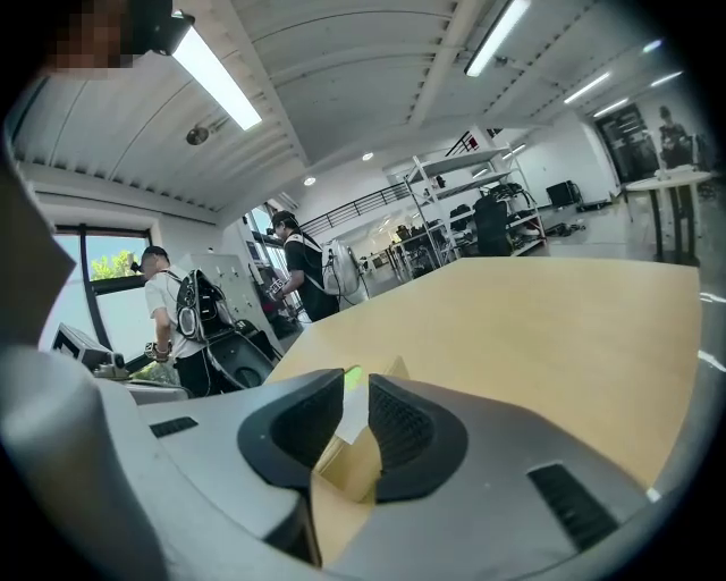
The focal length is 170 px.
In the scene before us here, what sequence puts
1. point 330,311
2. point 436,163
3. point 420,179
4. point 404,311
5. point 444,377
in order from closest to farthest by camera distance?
point 444,377, point 404,311, point 330,311, point 436,163, point 420,179

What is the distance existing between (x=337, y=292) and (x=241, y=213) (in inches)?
99.53

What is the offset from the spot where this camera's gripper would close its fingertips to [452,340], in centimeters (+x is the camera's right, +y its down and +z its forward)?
(19.9, 5.5, 22.3)

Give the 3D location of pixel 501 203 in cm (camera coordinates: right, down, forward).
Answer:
(161.1, -98.3, 151.3)

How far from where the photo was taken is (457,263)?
0.864 metres

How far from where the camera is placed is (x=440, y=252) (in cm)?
255.4

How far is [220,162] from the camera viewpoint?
4.877 feet

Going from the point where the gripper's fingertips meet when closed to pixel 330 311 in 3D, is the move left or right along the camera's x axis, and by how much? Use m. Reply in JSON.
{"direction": "left", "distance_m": 0.232}

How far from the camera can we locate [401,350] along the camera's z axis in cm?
39.0

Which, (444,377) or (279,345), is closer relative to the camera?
(444,377)

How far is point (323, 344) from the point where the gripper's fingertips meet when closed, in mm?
557

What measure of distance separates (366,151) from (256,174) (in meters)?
1.758

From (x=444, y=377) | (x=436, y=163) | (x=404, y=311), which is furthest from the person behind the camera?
(x=436, y=163)

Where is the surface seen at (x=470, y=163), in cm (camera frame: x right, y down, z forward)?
(186.6, -214.7, 225.0)

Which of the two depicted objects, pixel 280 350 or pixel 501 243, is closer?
pixel 501 243

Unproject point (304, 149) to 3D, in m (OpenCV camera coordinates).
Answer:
(-0.826, -2.068, 2.047)

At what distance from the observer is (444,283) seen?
0.689m

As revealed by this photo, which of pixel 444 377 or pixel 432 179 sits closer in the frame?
pixel 444 377

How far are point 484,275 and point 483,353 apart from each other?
0.421 metres

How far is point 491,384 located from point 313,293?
4.035ft

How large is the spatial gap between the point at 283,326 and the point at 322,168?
280.8cm

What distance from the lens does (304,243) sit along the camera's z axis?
1.247 meters

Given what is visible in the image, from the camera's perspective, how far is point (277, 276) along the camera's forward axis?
3.323 m

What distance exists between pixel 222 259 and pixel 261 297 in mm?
1126

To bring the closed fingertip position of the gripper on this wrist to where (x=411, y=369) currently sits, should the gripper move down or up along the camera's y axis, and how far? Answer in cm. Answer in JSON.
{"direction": "down", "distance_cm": 10.3}

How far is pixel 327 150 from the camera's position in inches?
87.91

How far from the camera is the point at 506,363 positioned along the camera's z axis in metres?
0.204
